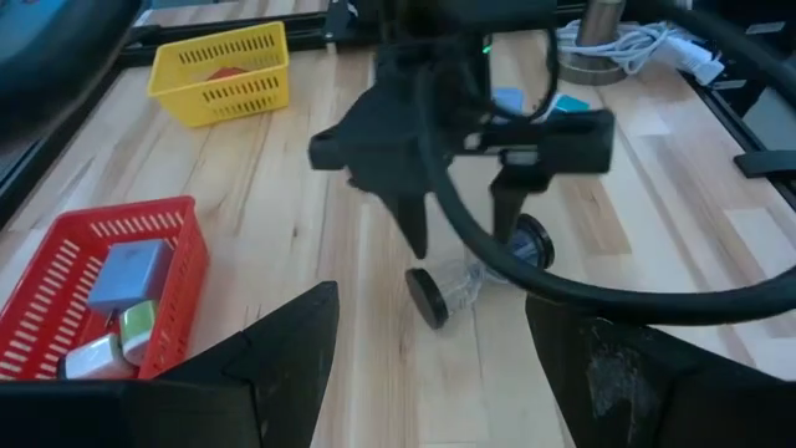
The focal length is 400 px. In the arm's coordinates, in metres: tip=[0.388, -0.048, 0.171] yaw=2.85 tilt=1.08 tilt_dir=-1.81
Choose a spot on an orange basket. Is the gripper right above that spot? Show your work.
Orange basket: pixel (51, 324)
Where the gripper would land: below the picture
Error right in the picture ≈ -0.279 m
Error up in the picture ≈ 0.081 m
Picture right, in the arm's axes = (cos(yaw), sin(yaw)) = (cos(2.85), sin(2.85)) = (-0.958, 0.287)
Picture up, in the arm's axes = (-sin(yaw), cos(yaw)) = (-0.287, -0.958)
Move = error right * picture right + error up * picture up = -0.279 * (-0.958, 0.287) + 0.081 * (-0.287, -0.958) = (0.244, -0.158) m
Goal = tip + move = (0.388, -0.048) + (0.244, -0.158) = (0.632, -0.206) m
Length of the move = sqrt(0.244^2 + (-0.158)^2) = 0.291 m
Lined up (within 0.02 m)? 0.291 >= 0.02, so no
